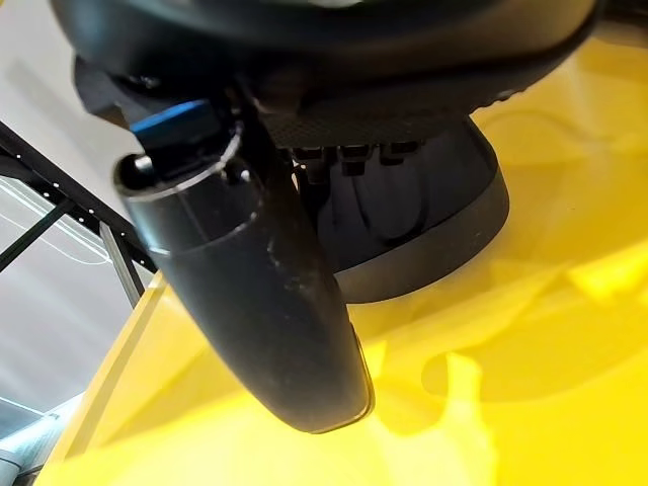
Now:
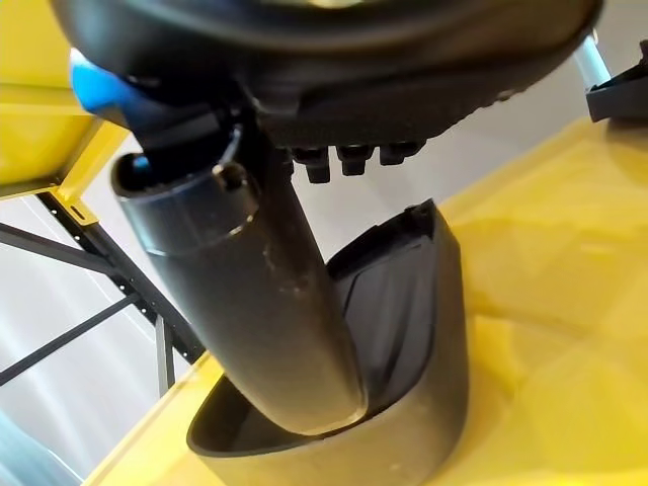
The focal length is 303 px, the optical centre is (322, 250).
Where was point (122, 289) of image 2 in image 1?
[47, 196]
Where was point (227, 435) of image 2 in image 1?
hidden
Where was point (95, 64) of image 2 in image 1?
on the gripper
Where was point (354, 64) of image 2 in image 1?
on the gripper
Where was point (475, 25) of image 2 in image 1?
on the gripper
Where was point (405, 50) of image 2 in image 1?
on the gripper
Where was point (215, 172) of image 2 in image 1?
on the gripper
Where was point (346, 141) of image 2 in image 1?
on the gripper
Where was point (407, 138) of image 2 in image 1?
on the gripper
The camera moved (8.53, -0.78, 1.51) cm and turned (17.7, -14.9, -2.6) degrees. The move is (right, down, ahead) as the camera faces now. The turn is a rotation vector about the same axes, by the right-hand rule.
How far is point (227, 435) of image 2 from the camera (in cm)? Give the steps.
In image 1: hidden, so can't triangulate
Estimated depth ≈ 15.9 cm
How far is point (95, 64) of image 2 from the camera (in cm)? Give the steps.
In image 1: it moves with the camera, so can't triangulate
Estimated depth ≈ 4.8 cm
